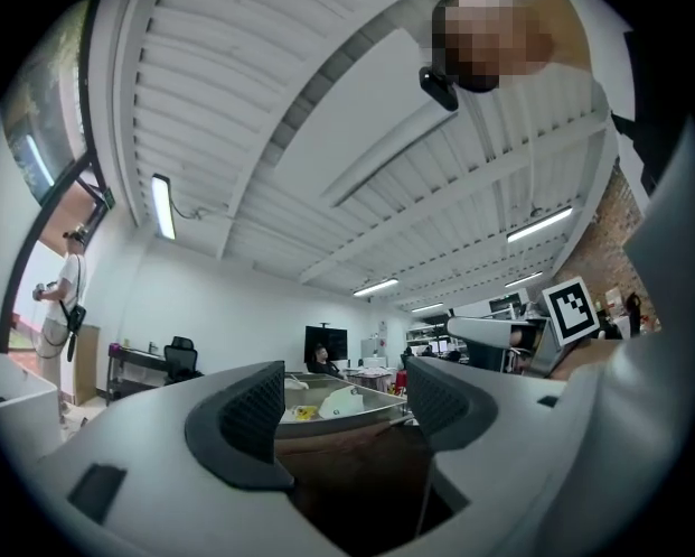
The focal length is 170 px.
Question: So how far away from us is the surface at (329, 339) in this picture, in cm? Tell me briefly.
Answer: In this image, the depth of the surface at (329, 339) is roughly 352.1cm.

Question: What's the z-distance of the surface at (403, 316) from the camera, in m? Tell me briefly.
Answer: The surface at (403, 316) appears at a camera distance of 5.699m.

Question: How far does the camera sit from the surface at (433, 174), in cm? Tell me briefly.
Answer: The camera sees the surface at (433, 174) at a depth of 159.0cm.

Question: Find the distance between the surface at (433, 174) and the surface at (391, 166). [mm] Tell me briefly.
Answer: From the surface at (433, 174) to the surface at (391, 166) it is 510mm.

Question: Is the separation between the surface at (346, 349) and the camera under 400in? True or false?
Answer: true

